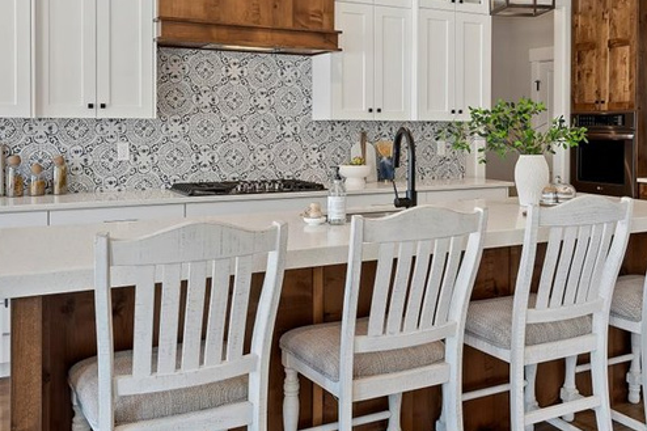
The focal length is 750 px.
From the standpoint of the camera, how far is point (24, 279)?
6.77ft

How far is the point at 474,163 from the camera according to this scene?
5864 millimetres

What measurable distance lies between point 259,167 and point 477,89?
170cm

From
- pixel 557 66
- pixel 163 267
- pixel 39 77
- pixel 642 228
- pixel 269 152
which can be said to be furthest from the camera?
pixel 557 66

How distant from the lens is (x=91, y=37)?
14.1 ft

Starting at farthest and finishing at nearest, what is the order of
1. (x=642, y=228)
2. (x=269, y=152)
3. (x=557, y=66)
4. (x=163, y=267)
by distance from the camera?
(x=557, y=66) → (x=269, y=152) → (x=642, y=228) → (x=163, y=267)

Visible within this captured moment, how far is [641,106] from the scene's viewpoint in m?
5.50

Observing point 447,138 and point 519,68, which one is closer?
point 447,138

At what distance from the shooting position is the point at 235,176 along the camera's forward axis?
503 centimetres

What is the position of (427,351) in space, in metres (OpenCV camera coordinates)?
(0.33, 0.42, 2.37)

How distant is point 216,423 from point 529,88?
22.1 ft

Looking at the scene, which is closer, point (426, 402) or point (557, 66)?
point (426, 402)

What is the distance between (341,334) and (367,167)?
10.1ft

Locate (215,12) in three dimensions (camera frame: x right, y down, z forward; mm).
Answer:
(-635, -1211, 4428)

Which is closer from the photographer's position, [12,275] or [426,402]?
[12,275]

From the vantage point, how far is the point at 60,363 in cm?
238

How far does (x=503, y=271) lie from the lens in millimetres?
3010

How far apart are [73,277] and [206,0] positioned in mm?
2695

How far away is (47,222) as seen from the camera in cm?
405

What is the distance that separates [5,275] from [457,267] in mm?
1239

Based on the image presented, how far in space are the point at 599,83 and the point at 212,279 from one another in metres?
4.82

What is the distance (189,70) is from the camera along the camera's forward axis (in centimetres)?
482

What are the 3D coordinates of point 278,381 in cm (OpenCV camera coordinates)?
(-14, 56, 265)
